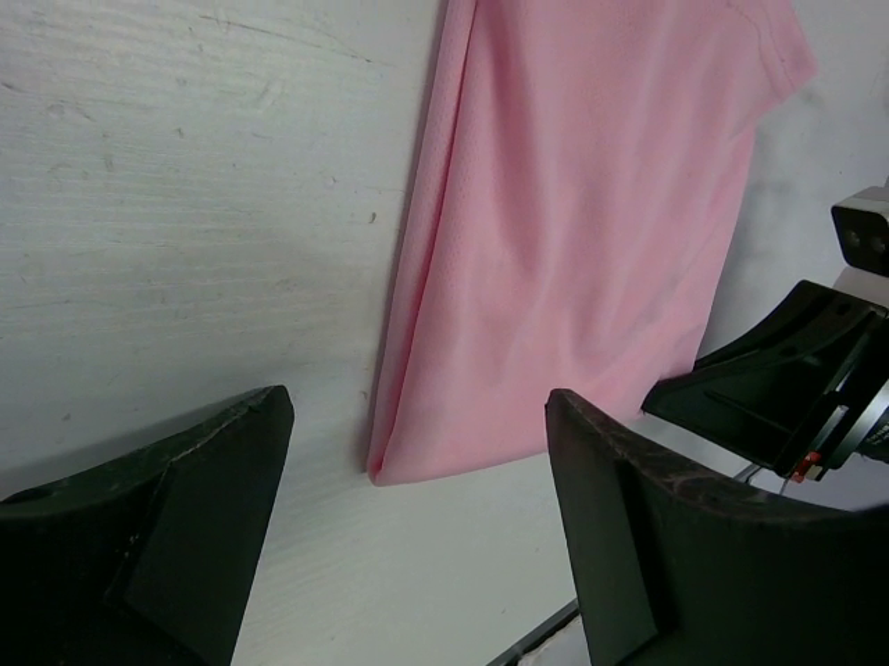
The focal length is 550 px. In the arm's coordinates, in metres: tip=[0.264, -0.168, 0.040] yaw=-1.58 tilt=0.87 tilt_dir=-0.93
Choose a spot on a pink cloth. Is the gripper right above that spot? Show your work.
Pink cloth: pixel (588, 142)
Where the gripper would land: (356, 367)
Error right in the picture ≈ 0.091 m
Error up in the picture ≈ 0.062 m
Picture right, in the arm's axes = (cos(yaw), sin(yaw)) = (cos(-1.58), sin(-1.58)) = (-0.009, -1.000)
Picture up, in the arm's axes = (-sin(yaw), cos(yaw)) = (1.000, -0.009)
Move = error right · picture right + error up · picture up = 0.091 · (-0.009, -1.000) + 0.062 · (1.000, -0.009) = (0.061, -0.092) m
Goal = tip + move = (0.264, -0.168) + (0.061, -0.092) = (0.325, -0.260) m
Length of the move = √(0.061² + (-0.092)²) = 0.110 m
Lined up (within 0.02 m)? 0.110 ≥ 0.02, so no
